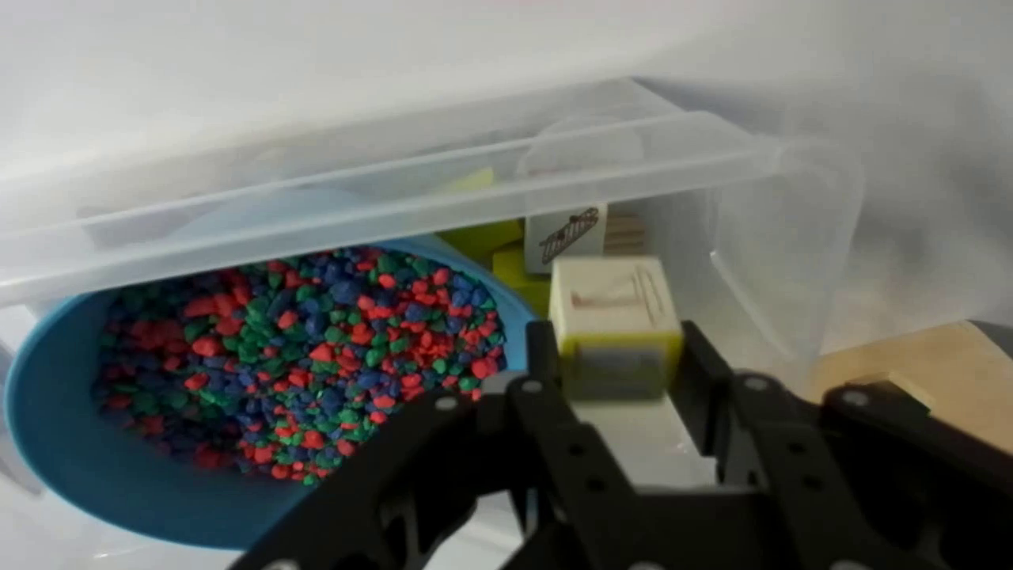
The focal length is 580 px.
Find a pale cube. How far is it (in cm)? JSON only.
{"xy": [609, 296], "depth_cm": 16.0}
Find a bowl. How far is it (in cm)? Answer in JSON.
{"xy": [67, 420], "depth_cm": 19.1}
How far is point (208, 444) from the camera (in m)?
0.244
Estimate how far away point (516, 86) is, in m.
0.225
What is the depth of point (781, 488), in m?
0.087
